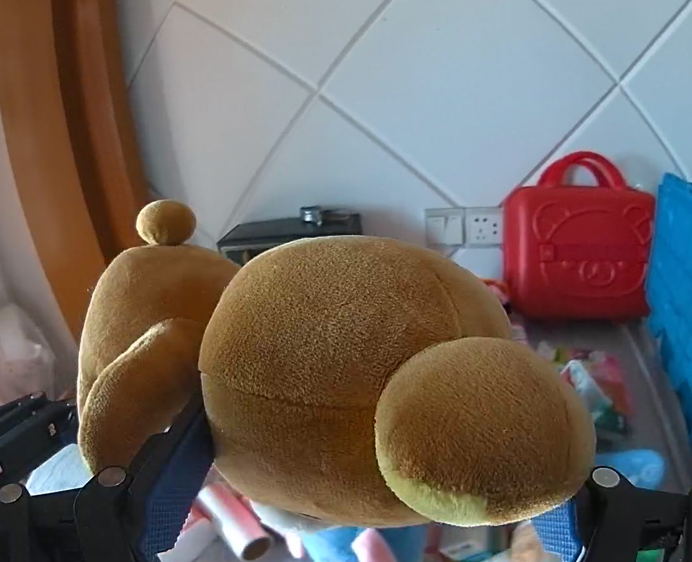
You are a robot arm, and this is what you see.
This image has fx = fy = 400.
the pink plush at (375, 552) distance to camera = 22.4 cm
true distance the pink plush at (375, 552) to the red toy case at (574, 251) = 52.4 cm
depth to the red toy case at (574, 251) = 55.0 cm
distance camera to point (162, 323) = 12.7 cm
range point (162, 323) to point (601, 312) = 64.7 cm
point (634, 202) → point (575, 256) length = 14.5 cm
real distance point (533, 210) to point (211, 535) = 63.0 cm
